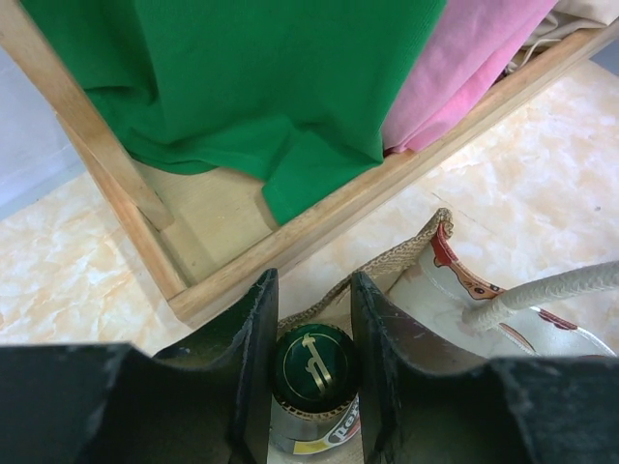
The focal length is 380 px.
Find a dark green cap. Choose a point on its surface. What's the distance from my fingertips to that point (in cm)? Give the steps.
Where the fingertips would meet: at (316, 281), depth ≈ 14.9 cm
Dark green cap: at (314, 369), depth ≈ 10.8 cm
Forward = object depth − fingertip depth = 10.8 − 14.9 = -4.1 cm
Right of the fingertips ≈ -0.1 cm
Down from the fingertips ≈ 2.0 cm
Total distance = √(forward² + right² + down²) = √((-4.1)² + (-0.1)² + 2.0²) = 4.6 cm
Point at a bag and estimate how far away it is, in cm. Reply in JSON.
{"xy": [488, 321], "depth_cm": 16.6}
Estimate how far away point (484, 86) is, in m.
0.25
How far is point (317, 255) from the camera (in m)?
0.32
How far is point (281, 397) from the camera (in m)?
0.11
